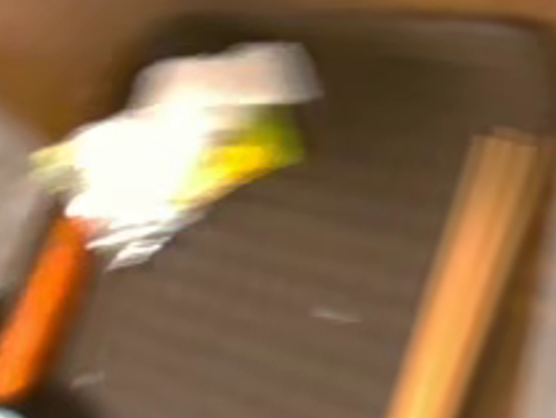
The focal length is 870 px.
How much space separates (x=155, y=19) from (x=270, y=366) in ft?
0.871

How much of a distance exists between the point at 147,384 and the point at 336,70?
0.206m

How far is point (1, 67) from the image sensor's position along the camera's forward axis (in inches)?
26.29

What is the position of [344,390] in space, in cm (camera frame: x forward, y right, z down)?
(42.0, 3.2, 8.8)

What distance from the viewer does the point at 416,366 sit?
0.405m

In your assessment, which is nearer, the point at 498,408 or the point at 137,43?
the point at 498,408

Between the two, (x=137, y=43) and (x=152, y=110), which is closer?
(x=152, y=110)

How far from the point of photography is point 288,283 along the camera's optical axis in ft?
1.505

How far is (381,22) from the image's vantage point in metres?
0.487

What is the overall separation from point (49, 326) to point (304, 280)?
17.6 centimetres

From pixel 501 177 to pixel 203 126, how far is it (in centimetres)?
17.6

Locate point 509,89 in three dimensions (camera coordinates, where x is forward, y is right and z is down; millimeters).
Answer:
(432, 109, -56)

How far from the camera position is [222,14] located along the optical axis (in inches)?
21.82

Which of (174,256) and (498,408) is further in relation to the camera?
(174,256)

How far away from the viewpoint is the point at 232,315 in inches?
18.50

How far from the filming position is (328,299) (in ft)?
1.451

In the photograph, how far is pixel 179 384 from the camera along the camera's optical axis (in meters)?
0.472

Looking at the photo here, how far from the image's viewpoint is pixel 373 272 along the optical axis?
0.435 meters

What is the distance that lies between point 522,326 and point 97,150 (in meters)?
0.269

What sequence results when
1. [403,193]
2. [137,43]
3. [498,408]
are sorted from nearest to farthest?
1. [498,408]
2. [403,193]
3. [137,43]

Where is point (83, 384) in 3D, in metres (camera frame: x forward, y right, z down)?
(0.509, -0.118, 0.107)

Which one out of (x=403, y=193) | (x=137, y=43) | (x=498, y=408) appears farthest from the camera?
(x=137, y=43)

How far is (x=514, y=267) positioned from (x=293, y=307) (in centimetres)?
11.3
